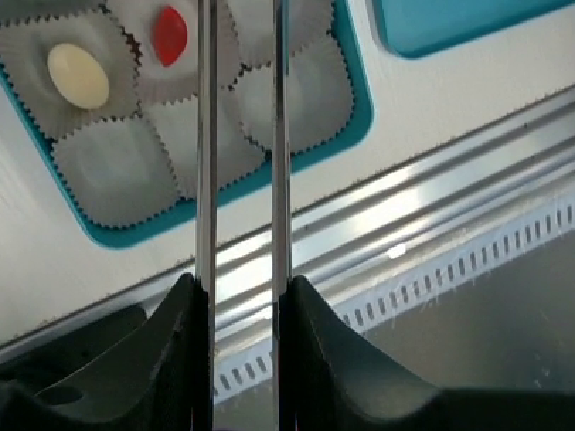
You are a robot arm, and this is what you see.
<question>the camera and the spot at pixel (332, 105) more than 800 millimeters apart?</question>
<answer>No</answer>
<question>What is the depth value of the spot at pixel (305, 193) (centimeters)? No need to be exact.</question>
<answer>About 41 centimeters</answer>
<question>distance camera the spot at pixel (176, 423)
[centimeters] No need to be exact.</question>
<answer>About 9 centimeters</answer>
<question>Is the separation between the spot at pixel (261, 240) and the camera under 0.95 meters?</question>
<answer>Yes</answer>
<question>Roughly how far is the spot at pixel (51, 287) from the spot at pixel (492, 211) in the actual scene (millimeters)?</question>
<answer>About 348 millimeters</answer>
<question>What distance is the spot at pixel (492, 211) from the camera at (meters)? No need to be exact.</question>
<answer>About 0.47 meters</answer>
